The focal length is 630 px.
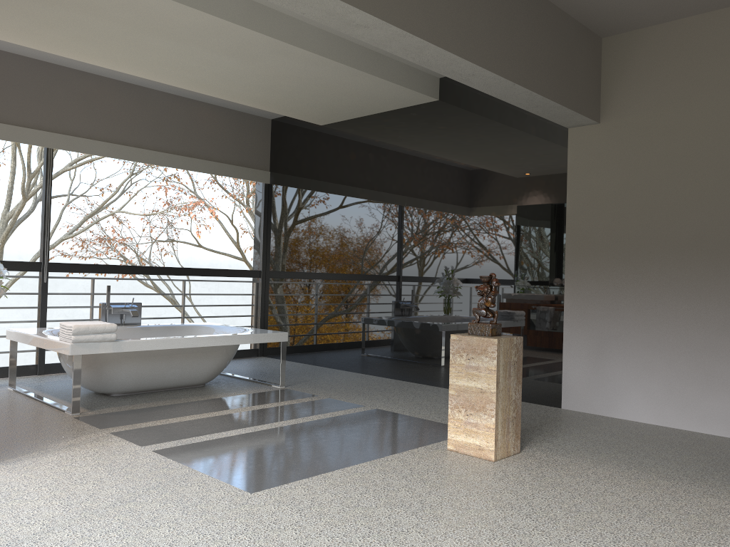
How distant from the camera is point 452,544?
244 centimetres

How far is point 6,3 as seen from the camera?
13.8 feet

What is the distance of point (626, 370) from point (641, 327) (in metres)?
0.36

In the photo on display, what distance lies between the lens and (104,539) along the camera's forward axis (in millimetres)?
2387

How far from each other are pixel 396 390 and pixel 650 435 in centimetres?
222

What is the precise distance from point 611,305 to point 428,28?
106 inches

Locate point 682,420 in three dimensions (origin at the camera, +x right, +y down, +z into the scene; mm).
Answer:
(2286, 1105, 4550)

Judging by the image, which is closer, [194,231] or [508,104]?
[508,104]

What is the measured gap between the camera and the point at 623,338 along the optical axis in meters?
4.86

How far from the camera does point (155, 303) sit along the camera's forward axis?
8.38 meters

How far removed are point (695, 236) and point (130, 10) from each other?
4242 millimetres

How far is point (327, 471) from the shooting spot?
130 inches

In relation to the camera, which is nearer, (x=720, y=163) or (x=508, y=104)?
(x=720, y=163)

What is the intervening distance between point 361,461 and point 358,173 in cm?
399

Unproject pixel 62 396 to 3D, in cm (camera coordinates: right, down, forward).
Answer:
(-242, 104, 507)

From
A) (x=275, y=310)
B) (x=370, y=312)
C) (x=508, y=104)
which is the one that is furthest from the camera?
(x=275, y=310)

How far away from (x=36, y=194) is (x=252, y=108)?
13.9 meters

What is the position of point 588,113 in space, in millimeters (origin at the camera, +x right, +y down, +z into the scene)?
(1728, -1189, 4889)

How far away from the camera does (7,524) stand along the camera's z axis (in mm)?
2498

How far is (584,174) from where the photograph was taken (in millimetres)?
5125

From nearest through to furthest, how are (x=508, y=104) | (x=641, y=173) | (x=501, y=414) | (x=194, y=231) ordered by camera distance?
(x=501, y=414), (x=641, y=173), (x=508, y=104), (x=194, y=231)

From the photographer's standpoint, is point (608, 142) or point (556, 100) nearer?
point (556, 100)

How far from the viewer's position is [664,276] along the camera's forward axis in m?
4.67
